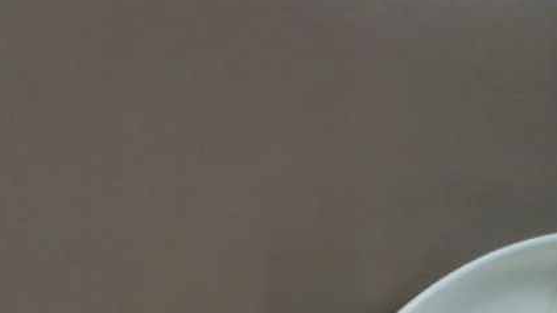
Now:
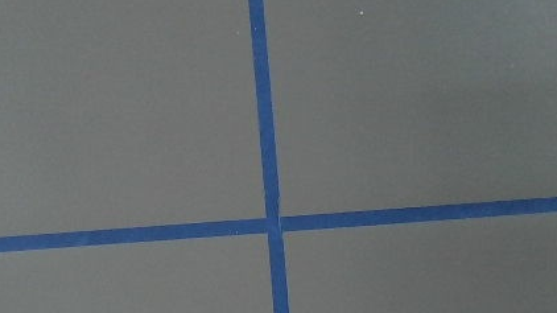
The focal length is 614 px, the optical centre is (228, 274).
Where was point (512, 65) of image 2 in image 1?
out of view
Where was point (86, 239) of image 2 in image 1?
out of view
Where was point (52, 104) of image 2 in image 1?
out of view
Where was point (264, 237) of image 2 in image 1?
out of view
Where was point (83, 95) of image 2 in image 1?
out of view
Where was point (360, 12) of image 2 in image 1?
out of view
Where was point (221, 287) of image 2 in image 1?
out of view
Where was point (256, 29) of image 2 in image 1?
out of view
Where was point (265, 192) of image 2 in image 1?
out of view
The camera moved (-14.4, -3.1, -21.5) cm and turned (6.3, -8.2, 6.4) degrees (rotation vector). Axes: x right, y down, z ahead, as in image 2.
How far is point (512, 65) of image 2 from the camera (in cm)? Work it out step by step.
Match in image 1: out of view, so can't triangulate
Estimated depth ≈ 40.3 cm
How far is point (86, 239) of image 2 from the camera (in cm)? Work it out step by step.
Match in image 1: out of view, so can't triangulate
Estimated depth ≈ 39.7 cm
